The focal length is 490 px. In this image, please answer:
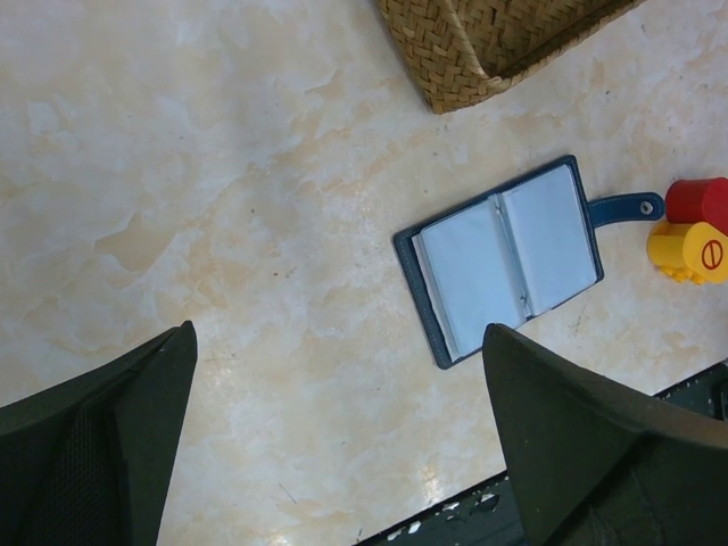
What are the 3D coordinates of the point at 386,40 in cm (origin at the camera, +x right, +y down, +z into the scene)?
(1.4, -14.8, 31.2)

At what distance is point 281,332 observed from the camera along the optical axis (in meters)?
0.309

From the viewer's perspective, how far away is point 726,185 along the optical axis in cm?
39.8

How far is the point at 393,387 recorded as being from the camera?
34.4 centimetres

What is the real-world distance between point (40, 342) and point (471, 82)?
280 millimetres

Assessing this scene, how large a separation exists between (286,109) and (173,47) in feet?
0.231

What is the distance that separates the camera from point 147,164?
26.8cm

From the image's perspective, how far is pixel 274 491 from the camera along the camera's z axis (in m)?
0.320

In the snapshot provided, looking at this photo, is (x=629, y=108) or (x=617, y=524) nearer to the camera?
(x=617, y=524)

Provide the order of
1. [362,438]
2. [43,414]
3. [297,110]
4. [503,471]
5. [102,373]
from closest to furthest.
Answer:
[43,414]
[102,373]
[297,110]
[362,438]
[503,471]

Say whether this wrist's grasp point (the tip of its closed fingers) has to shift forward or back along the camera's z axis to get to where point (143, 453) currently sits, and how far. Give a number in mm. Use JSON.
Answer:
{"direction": "back", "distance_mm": 42}

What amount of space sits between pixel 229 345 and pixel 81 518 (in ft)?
0.716

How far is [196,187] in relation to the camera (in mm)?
279

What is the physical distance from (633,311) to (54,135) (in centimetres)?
43.8

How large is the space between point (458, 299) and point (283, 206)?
13.7cm

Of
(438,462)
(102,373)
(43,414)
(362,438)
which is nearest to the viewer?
(43,414)

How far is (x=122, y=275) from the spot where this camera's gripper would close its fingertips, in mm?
177

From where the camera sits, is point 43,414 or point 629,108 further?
point 629,108

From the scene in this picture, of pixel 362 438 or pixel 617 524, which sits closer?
pixel 617 524

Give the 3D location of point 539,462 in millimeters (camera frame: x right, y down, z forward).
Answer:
(38, 42, 109)

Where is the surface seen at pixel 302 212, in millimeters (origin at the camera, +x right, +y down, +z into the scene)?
(-39, -38, 304)

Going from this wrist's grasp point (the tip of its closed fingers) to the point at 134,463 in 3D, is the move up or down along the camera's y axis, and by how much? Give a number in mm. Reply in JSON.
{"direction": "down", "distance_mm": 22}

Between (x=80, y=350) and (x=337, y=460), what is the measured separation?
0.177 meters

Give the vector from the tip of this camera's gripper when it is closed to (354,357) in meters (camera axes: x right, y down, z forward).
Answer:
(0.001, 0.037, 0.181)

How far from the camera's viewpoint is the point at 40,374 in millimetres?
259

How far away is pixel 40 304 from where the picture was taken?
25.5 centimetres

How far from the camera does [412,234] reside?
328 millimetres
